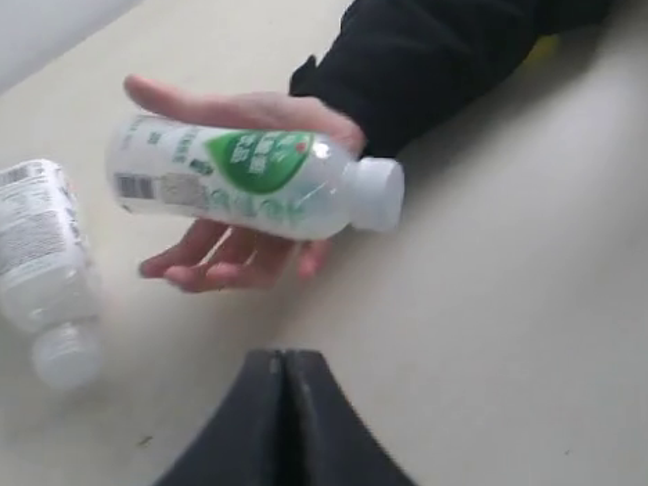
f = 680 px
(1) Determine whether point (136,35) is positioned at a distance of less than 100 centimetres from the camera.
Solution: yes
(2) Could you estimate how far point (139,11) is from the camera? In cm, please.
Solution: 72.4 centimetres
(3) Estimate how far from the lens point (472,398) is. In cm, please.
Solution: 42.7 centimetres
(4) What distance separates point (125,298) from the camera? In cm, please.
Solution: 49.4 centimetres
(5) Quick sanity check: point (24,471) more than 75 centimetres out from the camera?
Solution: no
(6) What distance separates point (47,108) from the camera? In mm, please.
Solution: 637 millimetres
